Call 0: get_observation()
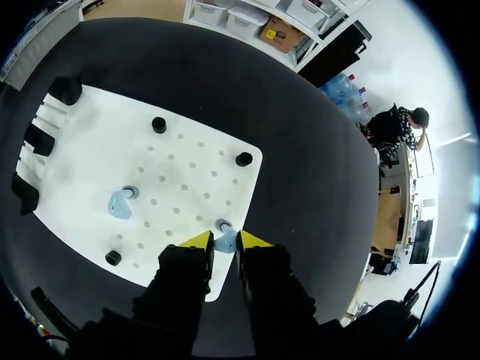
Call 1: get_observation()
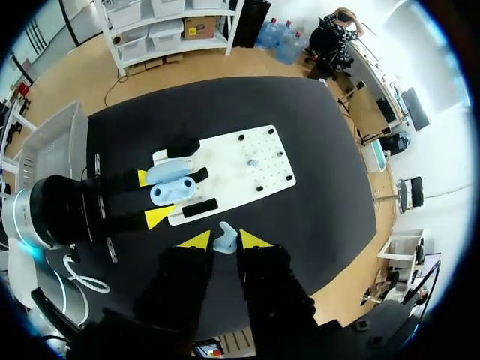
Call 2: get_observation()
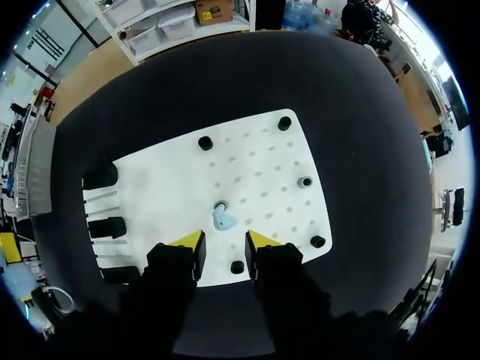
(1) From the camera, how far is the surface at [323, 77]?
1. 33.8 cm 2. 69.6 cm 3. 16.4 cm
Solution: 3.
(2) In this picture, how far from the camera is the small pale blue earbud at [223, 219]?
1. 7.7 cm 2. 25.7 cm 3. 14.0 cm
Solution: 3.
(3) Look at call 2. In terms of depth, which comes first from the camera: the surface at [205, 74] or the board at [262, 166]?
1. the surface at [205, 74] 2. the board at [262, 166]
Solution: 2.
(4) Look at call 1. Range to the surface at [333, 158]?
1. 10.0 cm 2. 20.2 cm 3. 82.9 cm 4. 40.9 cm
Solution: 4.
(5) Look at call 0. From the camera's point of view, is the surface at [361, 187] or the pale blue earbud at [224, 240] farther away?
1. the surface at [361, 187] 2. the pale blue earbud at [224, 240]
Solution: 1.
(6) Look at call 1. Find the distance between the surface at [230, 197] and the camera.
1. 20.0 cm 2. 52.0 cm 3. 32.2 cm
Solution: 3.
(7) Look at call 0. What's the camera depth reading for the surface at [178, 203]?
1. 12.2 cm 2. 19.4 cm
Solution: 1.
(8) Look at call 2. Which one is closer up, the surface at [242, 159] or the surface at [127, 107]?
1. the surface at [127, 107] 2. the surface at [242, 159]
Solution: 2.
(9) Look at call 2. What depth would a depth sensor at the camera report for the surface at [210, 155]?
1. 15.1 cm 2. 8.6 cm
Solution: 1.
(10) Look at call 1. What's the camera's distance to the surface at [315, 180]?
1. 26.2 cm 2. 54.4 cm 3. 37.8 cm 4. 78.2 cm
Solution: 3.
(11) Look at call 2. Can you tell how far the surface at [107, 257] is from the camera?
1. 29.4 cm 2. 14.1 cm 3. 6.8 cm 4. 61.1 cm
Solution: 2.
